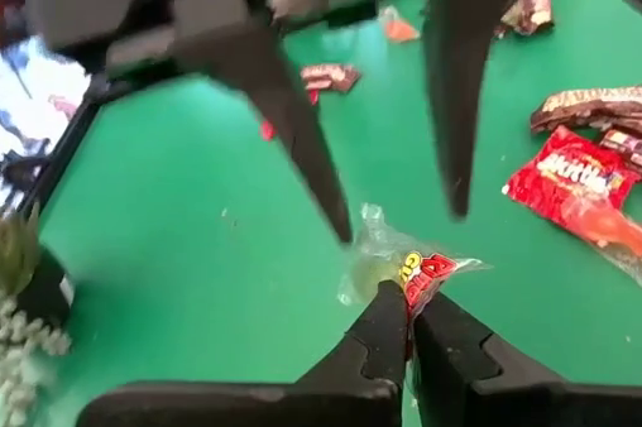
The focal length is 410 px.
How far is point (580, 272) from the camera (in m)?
0.255
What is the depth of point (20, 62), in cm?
278.2
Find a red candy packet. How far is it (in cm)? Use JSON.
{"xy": [574, 182], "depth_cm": 27.9}
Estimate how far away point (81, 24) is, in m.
0.117
